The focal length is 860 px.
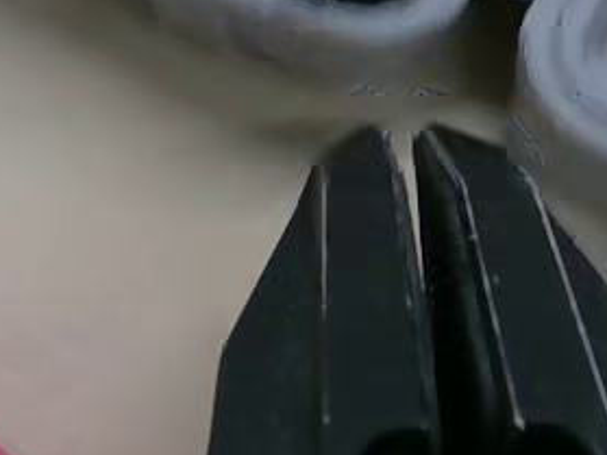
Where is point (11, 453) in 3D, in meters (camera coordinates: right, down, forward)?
(-0.034, 0.026, 0.107)

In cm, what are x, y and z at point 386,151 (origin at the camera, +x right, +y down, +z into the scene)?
(0.8, -0.7, 8.2)

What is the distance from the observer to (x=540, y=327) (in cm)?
6.1

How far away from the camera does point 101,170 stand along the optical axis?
0.119 m

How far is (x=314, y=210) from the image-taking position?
0.242 feet

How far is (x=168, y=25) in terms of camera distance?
12.5cm

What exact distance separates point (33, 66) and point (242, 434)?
0.273 feet

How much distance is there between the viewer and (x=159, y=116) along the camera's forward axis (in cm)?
12.1

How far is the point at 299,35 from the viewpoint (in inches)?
4.27

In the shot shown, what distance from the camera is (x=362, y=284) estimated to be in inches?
2.55

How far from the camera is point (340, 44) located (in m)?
0.107

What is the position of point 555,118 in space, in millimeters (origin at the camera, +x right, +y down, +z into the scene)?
(30, -13, 101)

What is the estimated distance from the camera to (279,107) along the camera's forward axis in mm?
120

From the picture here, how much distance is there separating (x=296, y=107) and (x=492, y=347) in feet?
0.217
